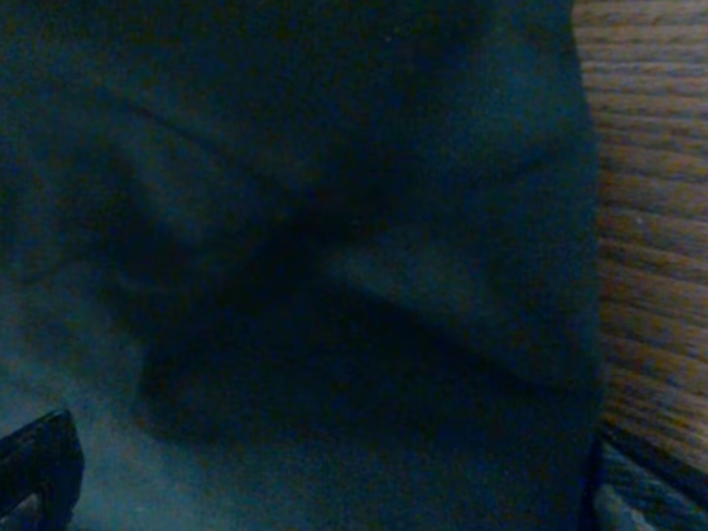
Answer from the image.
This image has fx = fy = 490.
> Lateral offset direction of the black garment seen at <264, 177> relative to the TCP: left or right?
left
> Compute the distance along the gripper's forward axis from the finger tips to the black garment seen at <264, 177>. In mm, please. Digits only.
45
